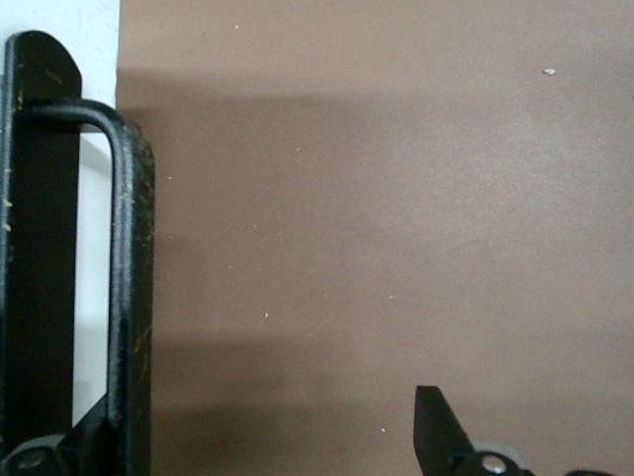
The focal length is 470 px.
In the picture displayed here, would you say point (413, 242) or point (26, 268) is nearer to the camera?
point (26, 268)

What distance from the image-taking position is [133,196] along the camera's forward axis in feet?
0.424

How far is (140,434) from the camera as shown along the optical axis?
129 mm

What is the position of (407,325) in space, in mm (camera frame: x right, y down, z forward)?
(53, 52, 273)

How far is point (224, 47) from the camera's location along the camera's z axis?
0.947 feet

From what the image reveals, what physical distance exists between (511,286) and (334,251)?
0.104 meters

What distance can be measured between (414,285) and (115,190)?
0.620 ft

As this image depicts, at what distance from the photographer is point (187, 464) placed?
0.279 meters

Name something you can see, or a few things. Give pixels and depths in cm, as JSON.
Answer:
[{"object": "black bar handle", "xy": [128, 303], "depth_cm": 12.6}]

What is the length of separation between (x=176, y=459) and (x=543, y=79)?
0.315m

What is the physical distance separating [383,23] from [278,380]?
0.739 ft

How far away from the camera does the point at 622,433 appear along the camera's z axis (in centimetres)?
26.0

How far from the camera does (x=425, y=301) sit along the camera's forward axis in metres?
0.273

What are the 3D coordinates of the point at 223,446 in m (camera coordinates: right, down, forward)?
(-0.057, 0.126, 0.278)

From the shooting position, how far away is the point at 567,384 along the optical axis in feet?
0.866

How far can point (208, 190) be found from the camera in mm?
285

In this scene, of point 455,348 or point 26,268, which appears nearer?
point 26,268

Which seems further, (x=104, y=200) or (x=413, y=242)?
(x=413, y=242)
